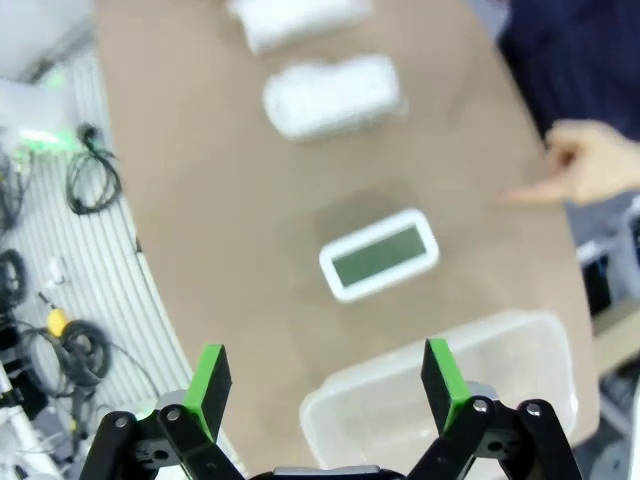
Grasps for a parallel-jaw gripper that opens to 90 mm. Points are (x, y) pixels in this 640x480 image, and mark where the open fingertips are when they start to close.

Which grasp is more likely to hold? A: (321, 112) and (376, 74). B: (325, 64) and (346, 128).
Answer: B

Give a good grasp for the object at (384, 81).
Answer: [[324, 63], [348, 127]]

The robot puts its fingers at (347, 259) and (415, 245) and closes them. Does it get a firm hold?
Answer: No

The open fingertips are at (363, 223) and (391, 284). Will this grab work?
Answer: Yes

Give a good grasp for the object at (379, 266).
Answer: [[364, 221], [391, 285]]

